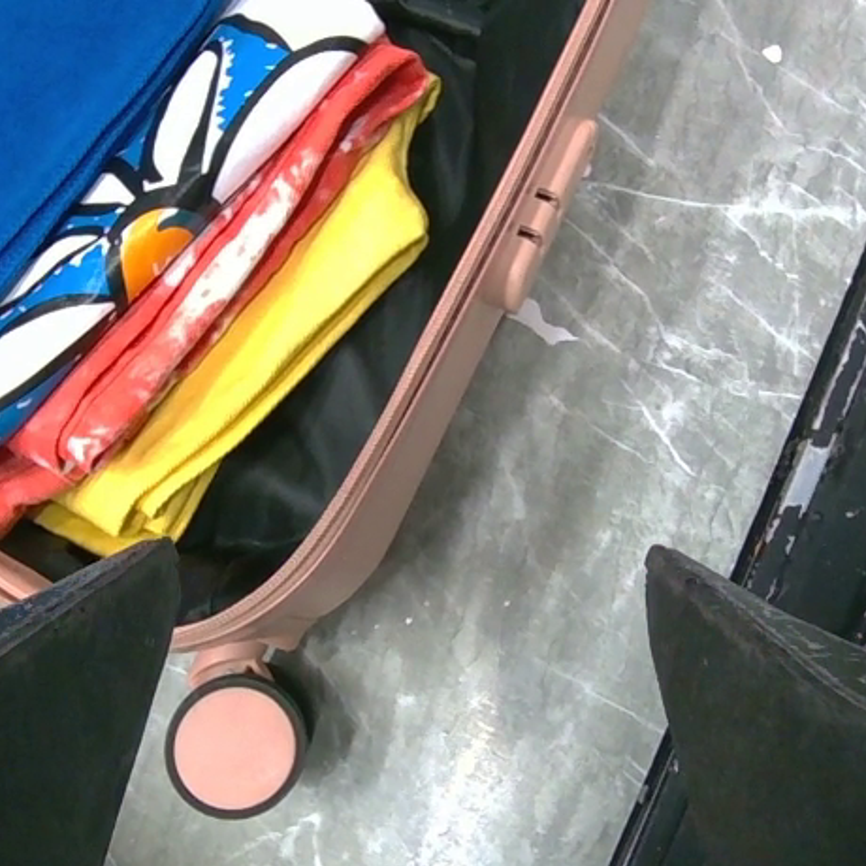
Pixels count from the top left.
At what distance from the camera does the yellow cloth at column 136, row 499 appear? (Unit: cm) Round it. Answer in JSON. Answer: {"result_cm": 32}
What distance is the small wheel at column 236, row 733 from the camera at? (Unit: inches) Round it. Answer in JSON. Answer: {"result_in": 12}
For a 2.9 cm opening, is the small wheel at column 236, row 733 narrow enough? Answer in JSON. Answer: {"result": false}
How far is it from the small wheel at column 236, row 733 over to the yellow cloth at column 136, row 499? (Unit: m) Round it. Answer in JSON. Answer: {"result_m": 0.10}
